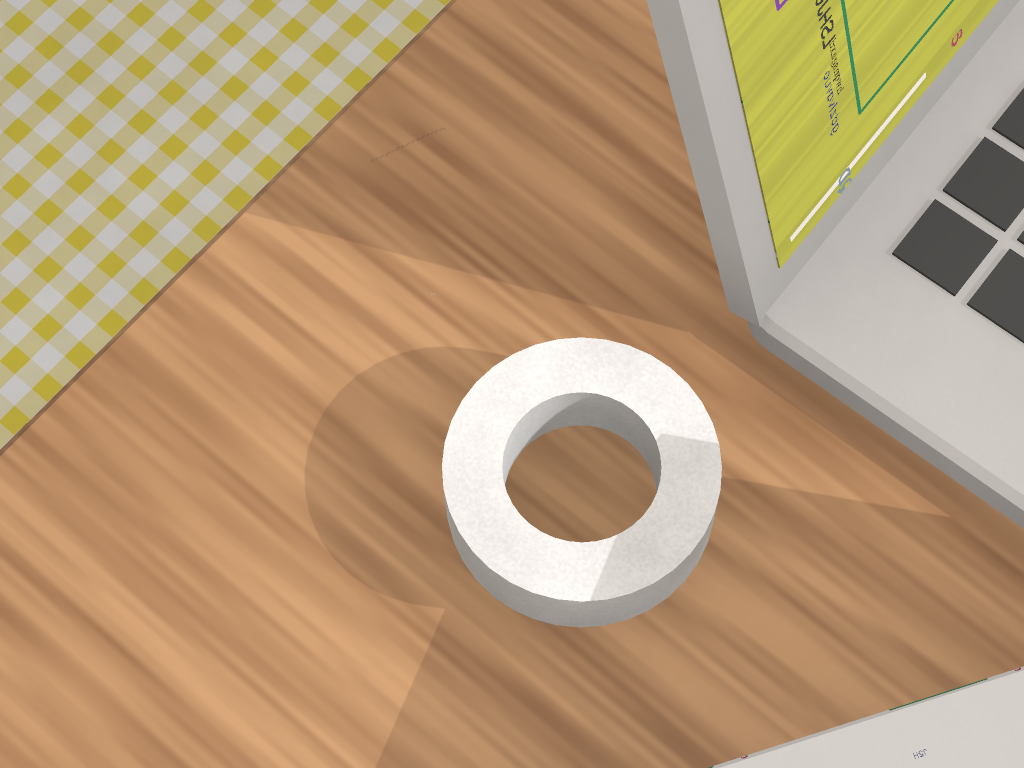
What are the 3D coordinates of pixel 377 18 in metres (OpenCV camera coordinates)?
(-0.075, -0.203, 1.221)

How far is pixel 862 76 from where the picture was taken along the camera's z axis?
44.4 cm

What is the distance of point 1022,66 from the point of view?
1.585ft

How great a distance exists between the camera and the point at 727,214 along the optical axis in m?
0.430

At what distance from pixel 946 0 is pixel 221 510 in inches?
7.28

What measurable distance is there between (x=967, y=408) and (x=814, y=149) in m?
0.063

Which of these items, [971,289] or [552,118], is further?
[552,118]

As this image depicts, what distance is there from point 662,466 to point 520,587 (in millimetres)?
38

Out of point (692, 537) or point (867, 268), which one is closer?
point (692, 537)

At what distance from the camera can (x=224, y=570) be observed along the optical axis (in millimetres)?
456

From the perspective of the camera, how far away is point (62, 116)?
1.201 m

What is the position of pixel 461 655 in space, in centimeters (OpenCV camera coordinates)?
(-1.0, 5.5, 44.8)

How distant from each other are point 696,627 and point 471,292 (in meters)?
0.088

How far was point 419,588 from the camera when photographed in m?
0.454

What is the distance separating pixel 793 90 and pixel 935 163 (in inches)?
2.51

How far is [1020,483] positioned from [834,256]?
2.44 inches

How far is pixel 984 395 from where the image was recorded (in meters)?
0.455

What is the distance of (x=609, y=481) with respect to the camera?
0.462 metres

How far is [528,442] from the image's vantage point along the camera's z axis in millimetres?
464

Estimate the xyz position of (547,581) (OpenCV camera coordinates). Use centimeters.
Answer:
(0.7, 3.9, 43.4)
